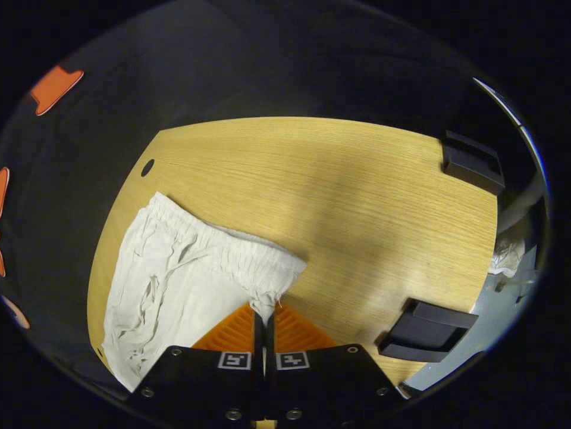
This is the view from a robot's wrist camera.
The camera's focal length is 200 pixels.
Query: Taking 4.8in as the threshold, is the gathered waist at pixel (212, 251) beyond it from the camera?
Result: yes
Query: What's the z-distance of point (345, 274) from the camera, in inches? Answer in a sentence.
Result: From where the picture was taken, point (345, 274) is about 5.4in away.
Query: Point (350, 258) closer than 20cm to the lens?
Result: yes
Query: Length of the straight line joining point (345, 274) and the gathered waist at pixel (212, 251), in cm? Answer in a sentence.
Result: A straight line from point (345, 274) to the gathered waist at pixel (212, 251) would be 12.7cm long.
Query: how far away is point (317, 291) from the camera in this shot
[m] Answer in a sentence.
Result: Point (317, 291) is at a depth of 0.140m.
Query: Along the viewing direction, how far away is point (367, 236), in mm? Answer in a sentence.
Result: The range from the camera to point (367, 236) is 144mm.
